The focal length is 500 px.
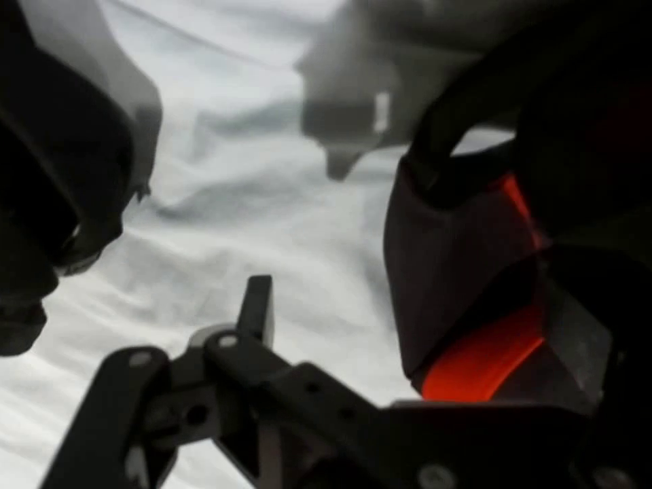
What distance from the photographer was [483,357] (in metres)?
0.19

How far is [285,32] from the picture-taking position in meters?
0.18

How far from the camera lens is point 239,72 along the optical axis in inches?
7.58

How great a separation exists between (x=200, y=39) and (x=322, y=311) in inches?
5.68

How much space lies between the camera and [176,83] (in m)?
0.20

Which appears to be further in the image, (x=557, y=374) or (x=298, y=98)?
(x=298, y=98)

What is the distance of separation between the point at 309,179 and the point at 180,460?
1.025ft

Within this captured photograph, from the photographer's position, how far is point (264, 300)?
0.448 feet

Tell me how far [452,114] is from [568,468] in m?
0.12

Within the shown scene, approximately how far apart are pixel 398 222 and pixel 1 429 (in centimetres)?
45.0

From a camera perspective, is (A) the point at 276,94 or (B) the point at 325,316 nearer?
(A) the point at 276,94

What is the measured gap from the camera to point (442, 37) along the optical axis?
168 mm

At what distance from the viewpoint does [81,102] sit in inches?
7.27

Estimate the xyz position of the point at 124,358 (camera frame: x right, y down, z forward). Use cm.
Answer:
(-4.3, 2.4, 10.5)

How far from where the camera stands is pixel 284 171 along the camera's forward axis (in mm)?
217

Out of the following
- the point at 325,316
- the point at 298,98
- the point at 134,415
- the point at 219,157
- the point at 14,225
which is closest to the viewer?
the point at 134,415

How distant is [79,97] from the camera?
0.609 feet

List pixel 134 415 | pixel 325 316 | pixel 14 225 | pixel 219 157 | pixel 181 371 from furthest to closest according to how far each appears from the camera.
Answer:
pixel 325 316 → pixel 219 157 → pixel 14 225 → pixel 181 371 → pixel 134 415

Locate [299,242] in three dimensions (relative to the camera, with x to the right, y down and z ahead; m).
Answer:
(-0.013, -0.001, 0.240)

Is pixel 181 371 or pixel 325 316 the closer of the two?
pixel 181 371

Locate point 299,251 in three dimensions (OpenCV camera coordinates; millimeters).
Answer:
(-13, 3, 243)

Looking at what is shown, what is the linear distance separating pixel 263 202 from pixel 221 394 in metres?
0.13

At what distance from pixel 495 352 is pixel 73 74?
0.19m
